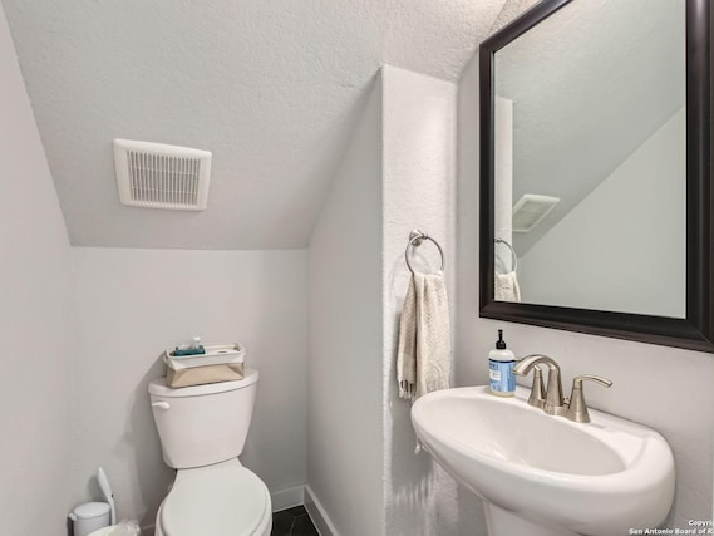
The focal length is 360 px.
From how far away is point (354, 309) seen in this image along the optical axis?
1.40m

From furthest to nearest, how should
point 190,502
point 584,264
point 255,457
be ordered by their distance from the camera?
point 255,457 > point 190,502 > point 584,264

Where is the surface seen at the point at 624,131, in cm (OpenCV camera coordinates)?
(70, -36, 97)

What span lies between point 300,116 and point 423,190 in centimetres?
53

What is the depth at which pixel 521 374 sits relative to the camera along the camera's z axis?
96cm

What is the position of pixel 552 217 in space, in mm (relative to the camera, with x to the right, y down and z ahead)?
(601, -154, 1124)

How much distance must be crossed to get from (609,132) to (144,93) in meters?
1.38

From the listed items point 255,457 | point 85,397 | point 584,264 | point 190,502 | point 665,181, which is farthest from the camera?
point 255,457

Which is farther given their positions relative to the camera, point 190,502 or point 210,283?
point 210,283

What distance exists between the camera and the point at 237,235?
5.50 ft

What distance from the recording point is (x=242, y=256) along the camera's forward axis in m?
1.77

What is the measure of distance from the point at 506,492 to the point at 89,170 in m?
1.58

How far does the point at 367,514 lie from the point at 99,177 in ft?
5.18

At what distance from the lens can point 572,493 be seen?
65 cm

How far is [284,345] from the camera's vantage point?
6.15 ft

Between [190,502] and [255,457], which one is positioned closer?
[190,502]

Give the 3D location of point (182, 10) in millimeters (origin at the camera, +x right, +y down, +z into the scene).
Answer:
(-495, -726, 990)

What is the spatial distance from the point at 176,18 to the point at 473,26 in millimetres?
965

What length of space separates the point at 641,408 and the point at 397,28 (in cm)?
128

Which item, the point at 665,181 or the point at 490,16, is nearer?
the point at 665,181

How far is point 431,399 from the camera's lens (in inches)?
41.9

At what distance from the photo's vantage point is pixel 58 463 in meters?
1.27

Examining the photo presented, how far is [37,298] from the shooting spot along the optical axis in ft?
3.54
